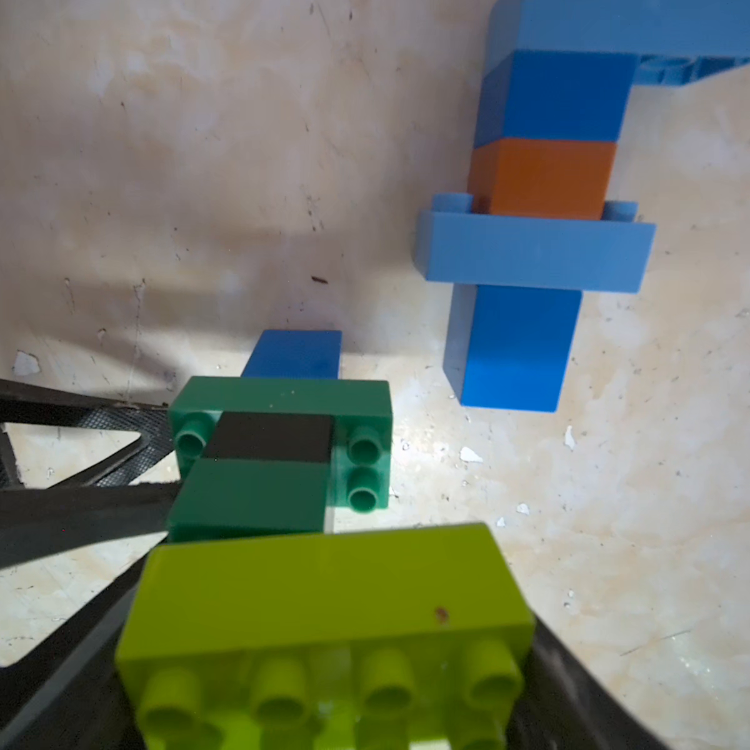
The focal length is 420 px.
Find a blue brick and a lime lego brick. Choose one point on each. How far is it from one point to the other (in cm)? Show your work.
Blue brick: at (512, 326), depth ≈ 13.3 cm
Lime lego brick: at (325, 642), depth ≈ 6.3 cm
Offset across the image ≈ 7.7 cm
Depth offset = 13.3 - 6.3 = 7.0 cm
Total distance = sqrt(offset across the image^2 + depth offset^2) = sqrt(7.7^2 + 7.0^2) = 10.4 cm
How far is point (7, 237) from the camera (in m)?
0.169
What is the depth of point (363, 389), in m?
0.126
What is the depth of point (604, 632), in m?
0.207
